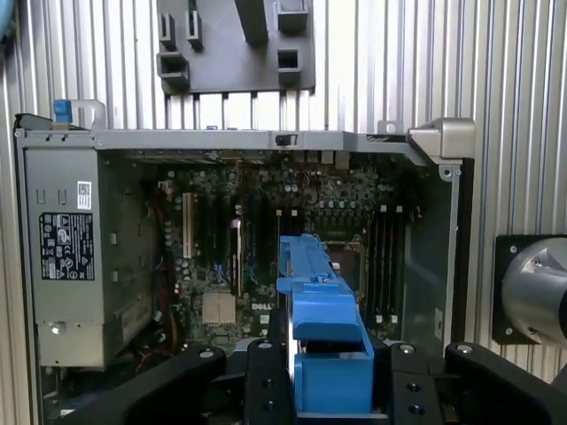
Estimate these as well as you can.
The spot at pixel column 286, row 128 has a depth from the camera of 47 cm.
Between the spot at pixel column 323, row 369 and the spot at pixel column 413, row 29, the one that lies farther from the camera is the spot at pixel column 413, row 29.
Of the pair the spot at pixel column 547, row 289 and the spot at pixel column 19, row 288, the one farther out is the spot at pixel column 19, row 288.
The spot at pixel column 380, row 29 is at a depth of 46 cm.
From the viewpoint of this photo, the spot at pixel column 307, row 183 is 46 cm away.
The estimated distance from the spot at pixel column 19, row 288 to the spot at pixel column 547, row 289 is 72 cm.
